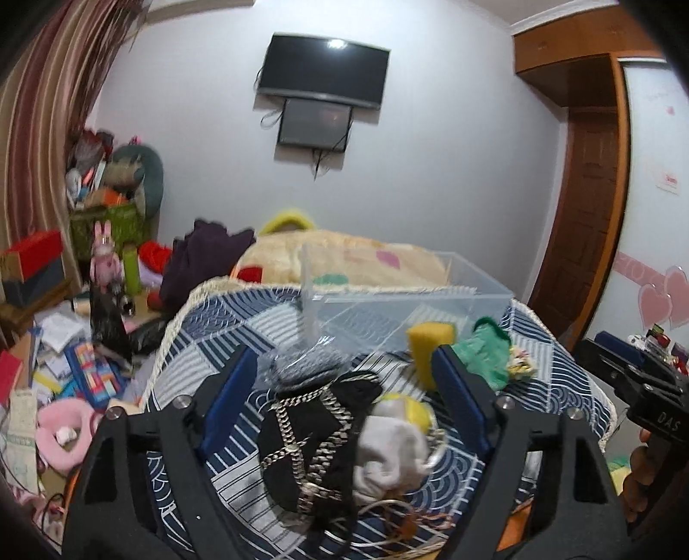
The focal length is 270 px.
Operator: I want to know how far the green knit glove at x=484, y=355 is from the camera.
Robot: ~21.5 cm.
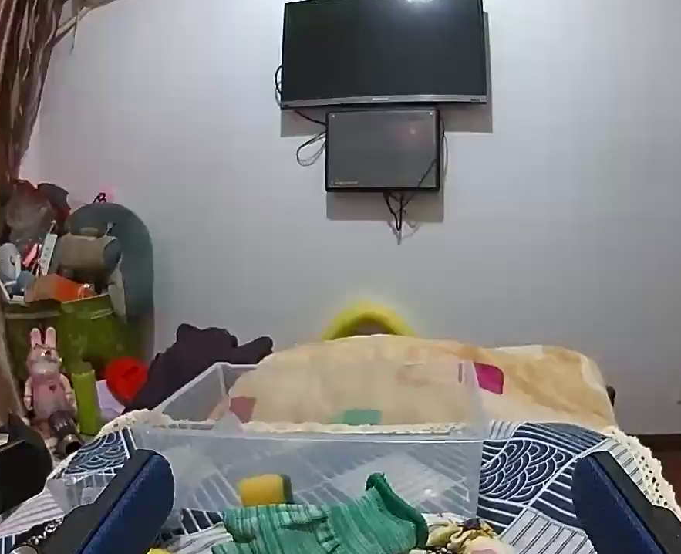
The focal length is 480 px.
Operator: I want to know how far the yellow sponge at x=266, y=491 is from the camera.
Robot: ~25.3 cm.
